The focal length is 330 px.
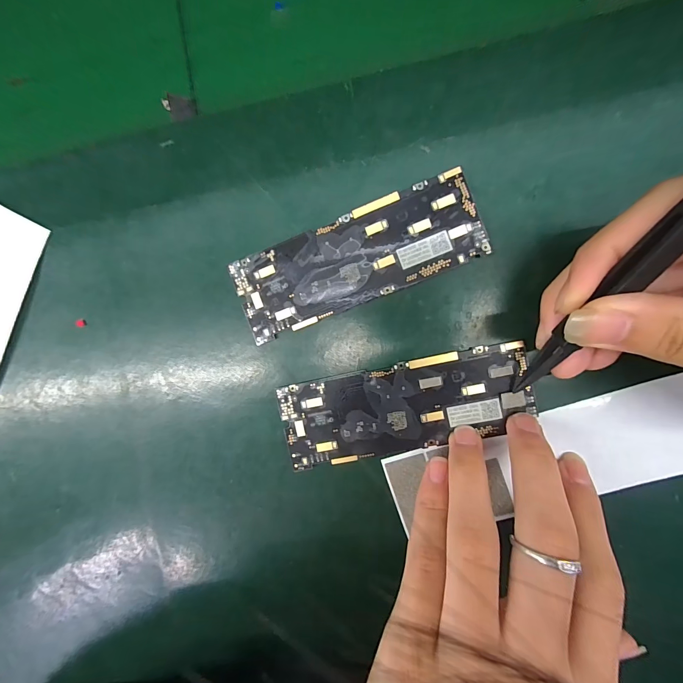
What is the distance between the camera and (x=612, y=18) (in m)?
0.145

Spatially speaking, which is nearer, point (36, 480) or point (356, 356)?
point (356, 356)

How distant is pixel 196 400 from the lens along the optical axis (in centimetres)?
18.3

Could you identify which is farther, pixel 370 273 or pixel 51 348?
pixel 51 348

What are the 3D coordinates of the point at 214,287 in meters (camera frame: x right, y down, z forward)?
(-0.069, -0.029, 0.179)

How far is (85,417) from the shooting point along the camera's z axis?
0.195 meters

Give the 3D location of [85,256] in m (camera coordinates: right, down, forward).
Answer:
(-0.144, -0.048, 0.186)

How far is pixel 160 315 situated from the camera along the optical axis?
0.183 m

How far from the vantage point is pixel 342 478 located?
0.571 ft

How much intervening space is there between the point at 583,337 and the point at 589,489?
0.262 feet

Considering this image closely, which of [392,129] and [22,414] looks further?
[22,414]

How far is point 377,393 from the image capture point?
0.168 metres

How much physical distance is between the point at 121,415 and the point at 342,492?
5.27 inches

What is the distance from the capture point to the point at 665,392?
0.153m

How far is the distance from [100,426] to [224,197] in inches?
5.86

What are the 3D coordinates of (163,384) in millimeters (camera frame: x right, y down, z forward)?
(-100, 24, 185)

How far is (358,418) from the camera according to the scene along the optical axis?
170 millimetres

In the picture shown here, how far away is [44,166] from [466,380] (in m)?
0.255

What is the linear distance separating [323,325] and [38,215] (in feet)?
0.574

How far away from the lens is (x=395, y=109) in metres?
0.159

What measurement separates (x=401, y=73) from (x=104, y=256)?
0.598ft
